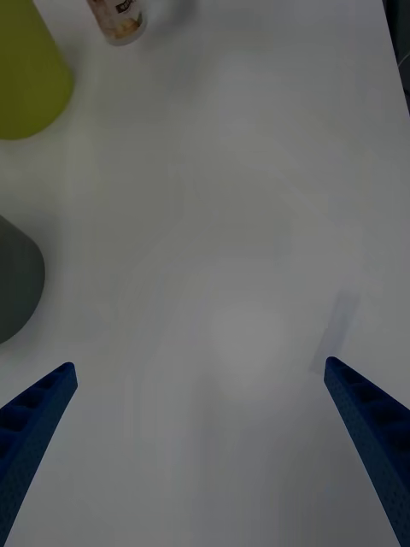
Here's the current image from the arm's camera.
Q: How far away from the viewer does pixel (x=28, y=466) sit?
1) 10.7 cm
2) 23.1 cm
3) 5.0 cm
A: 1
Q: How far does the green bin at (x=25, y=77) lie from the point of view of this shot?
1) 27.6 cm
2) 42.6 cm
A: 2
Q: Find the distance between the bottle at (x=119, y=21) and the camera.
1) 48.5 cm
2) 17.3 cm
3) 29.0 cm
A: 1
Q: what is distance between the green bin at (x=25, y=77) and the gray bin at (x=13, y=282)
1) 17.2 cm
2) 27.2 cm
A: 2
Q: Which is closest to the camera between the gray bin at (x=13, y=282) and pixel (x=208, y=130)?
1) the gray bin at (x=13, y=282)
2) pixel (x=208, y=130)
A: 1
Q: What distance is there between pixel (x=204, y=62) and pixel (x=28, y=466)?
1) 52.0 cm
2) 171.4 cm
3) 94.4 cm
A: 1
Q: I need to know: is pixel (x=16, y=25) over 20 cm from the camera?
1) No
2) Yes
A: 2
Q: Looking at this photo, what's the depth of pixel (x=204, y=62)?
1) 21.7 cm
2) 47.4 cm
3) 4.6 cm
4) 10.0 cm
A: 2
